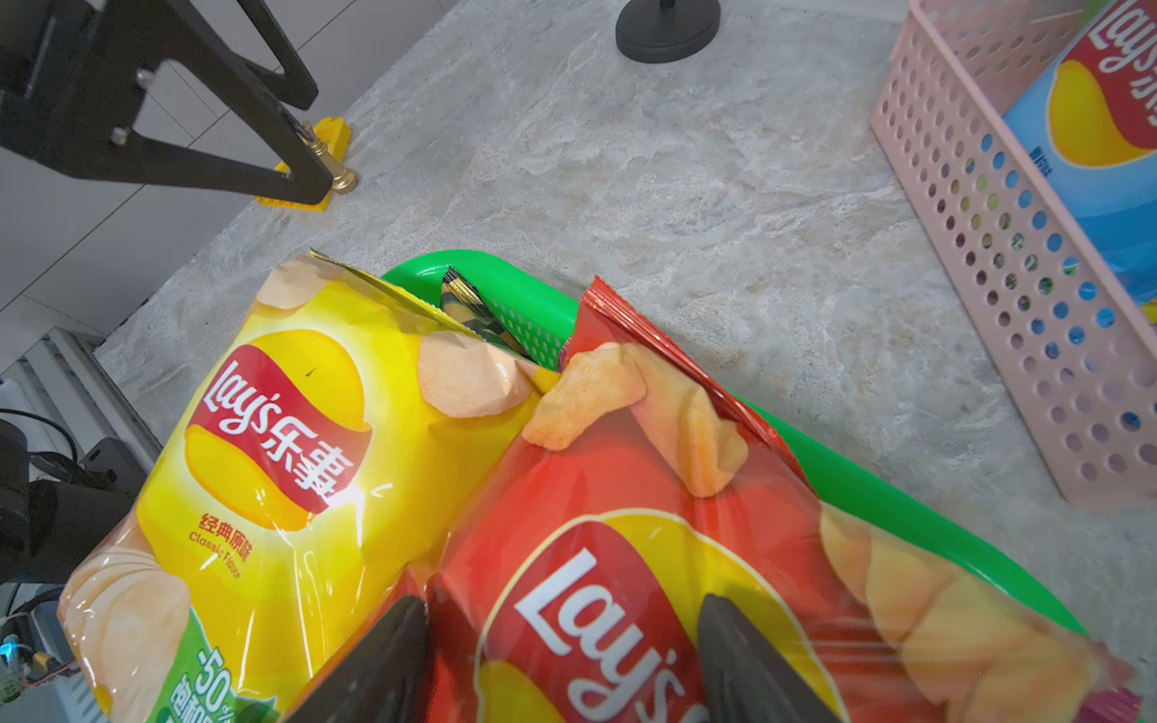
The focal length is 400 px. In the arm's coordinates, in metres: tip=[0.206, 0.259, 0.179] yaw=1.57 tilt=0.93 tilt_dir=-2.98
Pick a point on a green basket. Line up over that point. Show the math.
Green basket: at (536, 312)
Going straight down, the gripper lands at: (564, 613)
Offset right in the picture ~ -0.032 m
Offset up in the picture ~ 0.136 m
Picture right, in the arm's axes = (cos(yaw), sin(yaw)) = (cos(1.57), sin(1.57)) = (0.001, 1.000)
Picture up, in the arm's axes = (-sin(yaw), cos(yaw)) = (-1.000, 0.001)
Move = offset right * picture right + offset up * picture up = -0.032 * (0.001, 1.000) + 0.136 * (-1.000, 0.001) = (-0.136, -0.032) m
Goal = tip + move = (0.206, 0.259) + (-0.136, -0.032) = (0.070, 0.227) m
Length of the move = sqrt((-0.136)**2 + (-0.032)**2) = 0.140 m
Lined up before moving (within 0.02 m)? 0.140 >= 0.02, so no
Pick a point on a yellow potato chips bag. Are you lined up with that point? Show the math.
Yellow potato chips bag: at (355, 413)
Going straight down, the gripper lands at: (564, 613)
Offset right in the picture ~ -0.076 m
Offset up in the picture ~ 0.056 m
Picture right, in the arm's axes = (cos(yaw), sin(yaw)) = (cos(1.57), sin(1.57)) = (0.001, 1.000)
Picture up, in the arm's axes = (-sin(yaw), cos(yaw)) = (-1.000, 0.001)
Move = offset right * picture right + offset up * picture up = -0.076 * (0.001, 1.000) + 0.056 * (-1.000, 0.001) = (-0.056, -0.076) m
Goal = tip + move = (0.206, 0.259) + (-0.056, -0.076) = (0.150, 0.183) m
Length of the move = sqrt((-0.056)**2 + (-0.076)**2) = 0.094 m
Lined up (within 0.02 m)? 0.094 >= 0.02, so no
